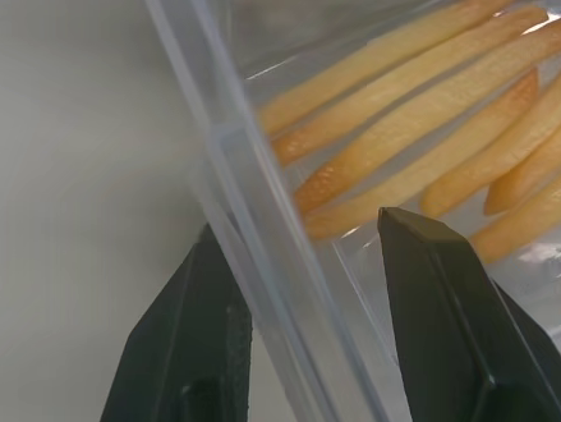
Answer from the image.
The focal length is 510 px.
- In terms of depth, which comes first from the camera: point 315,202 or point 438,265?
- Point 438,265
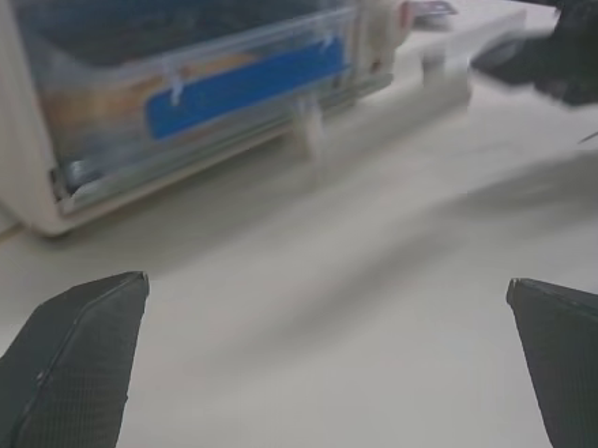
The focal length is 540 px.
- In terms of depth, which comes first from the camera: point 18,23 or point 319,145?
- Point 18,23
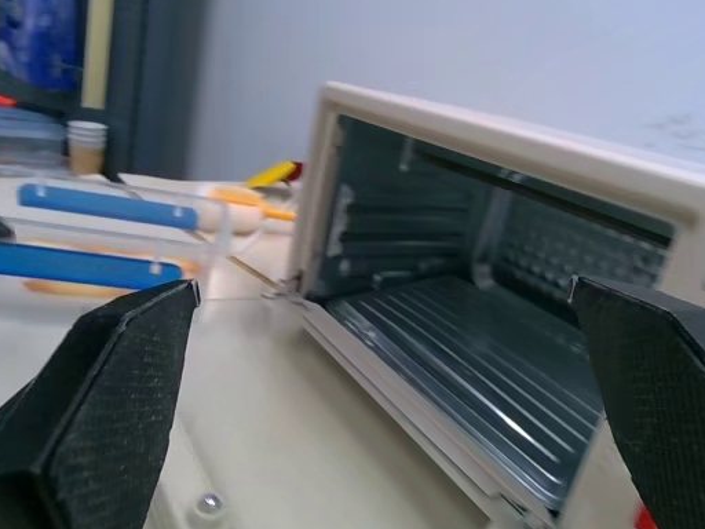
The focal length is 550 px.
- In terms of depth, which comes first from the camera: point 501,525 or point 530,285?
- Point 501,525
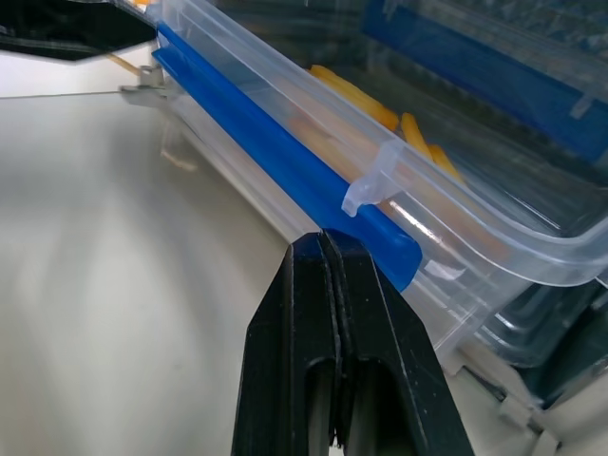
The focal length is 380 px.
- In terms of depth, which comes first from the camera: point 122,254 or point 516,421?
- Point 516,421
